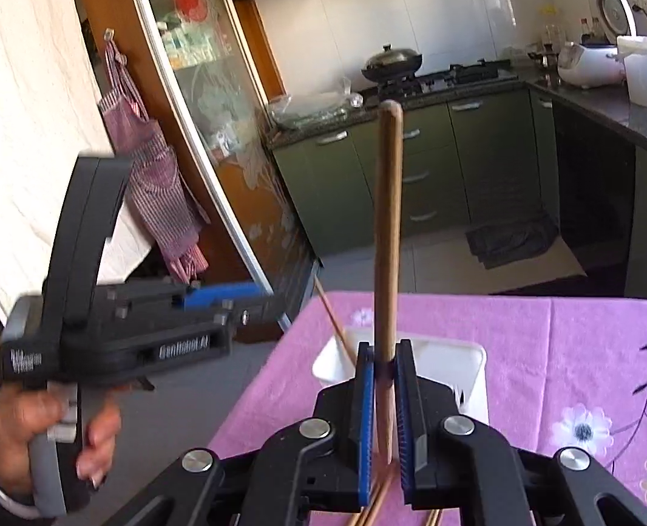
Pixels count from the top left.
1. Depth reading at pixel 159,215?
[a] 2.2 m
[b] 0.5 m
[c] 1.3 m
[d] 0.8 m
[c] 1.3 m
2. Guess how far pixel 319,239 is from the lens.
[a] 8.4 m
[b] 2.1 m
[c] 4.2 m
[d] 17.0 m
[b] 2.1 m
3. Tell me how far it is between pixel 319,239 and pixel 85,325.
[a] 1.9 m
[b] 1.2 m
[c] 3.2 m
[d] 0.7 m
[a] 1.9 m
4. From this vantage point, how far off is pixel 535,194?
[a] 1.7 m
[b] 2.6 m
[a] 1.7 m
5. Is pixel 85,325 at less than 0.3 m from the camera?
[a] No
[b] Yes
[b] Yes
